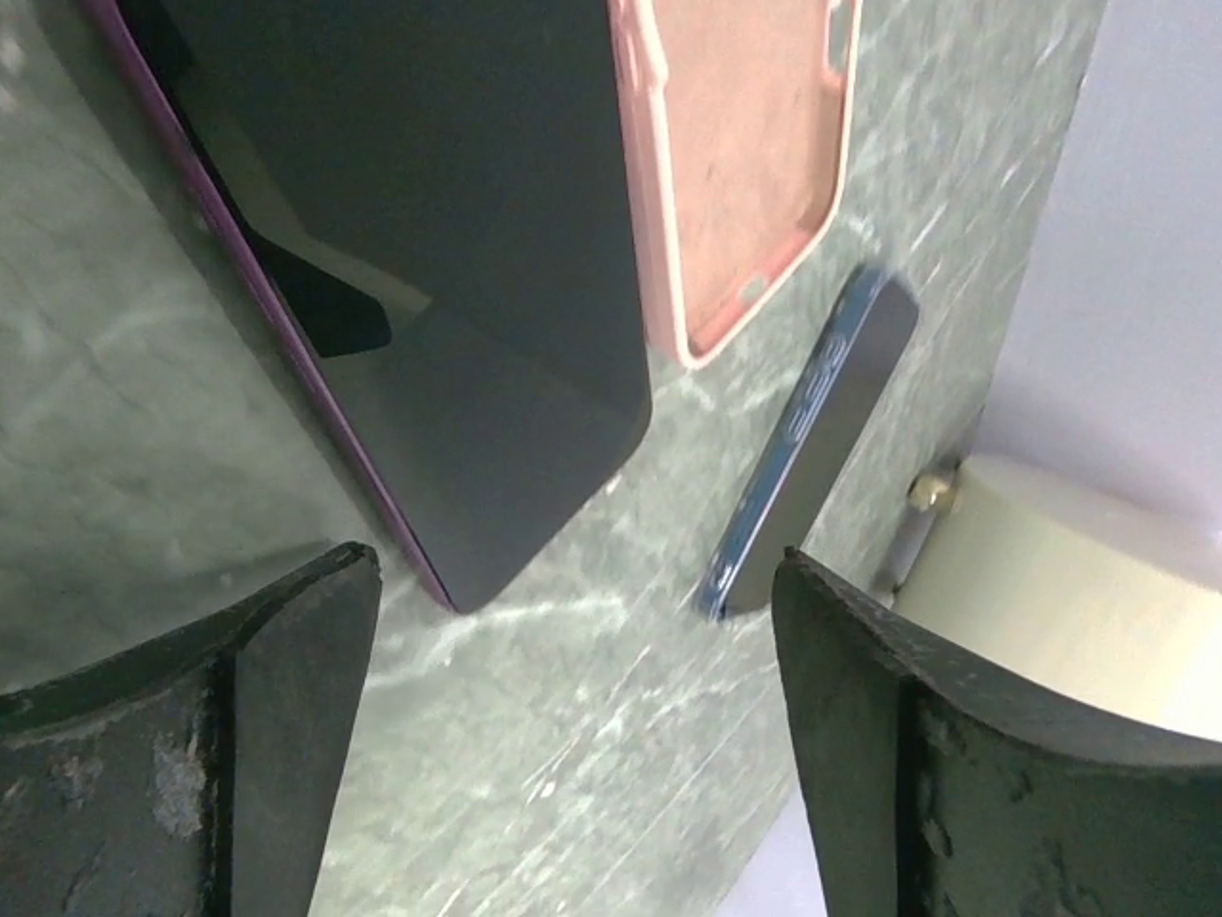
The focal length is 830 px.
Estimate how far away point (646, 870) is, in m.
0.47
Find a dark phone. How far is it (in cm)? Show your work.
Position in the image: (869, 325)
Edges: (725, 617), (894, 279)
Apparent size = √((894 − 725)² + (617 − 279)²) = 378 px
Real size ≈ 14.4 cm
Depth = focal length × real size / apparent size = 830 × 14.4 / 378 = 31.6 cm
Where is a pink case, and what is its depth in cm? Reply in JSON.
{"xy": [736, 96], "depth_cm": 18.0}
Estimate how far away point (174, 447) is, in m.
0.12
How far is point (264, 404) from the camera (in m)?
0.12
